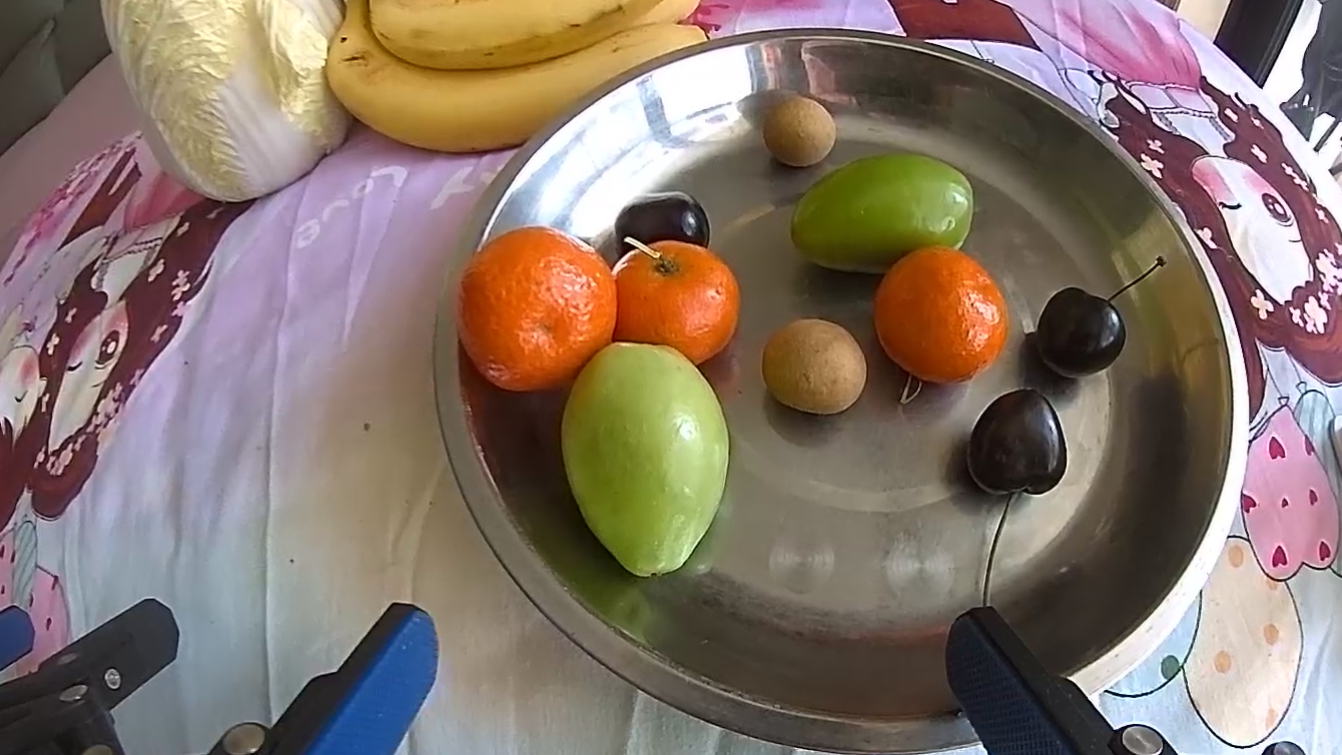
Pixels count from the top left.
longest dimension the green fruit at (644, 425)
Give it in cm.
5.3 centimeters

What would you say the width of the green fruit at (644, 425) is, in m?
0.038 meters

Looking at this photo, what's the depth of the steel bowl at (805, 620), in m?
0.145 meters

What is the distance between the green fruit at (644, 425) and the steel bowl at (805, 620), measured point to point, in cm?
6.2 centimeters

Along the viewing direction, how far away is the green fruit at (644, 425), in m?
0.135 meters

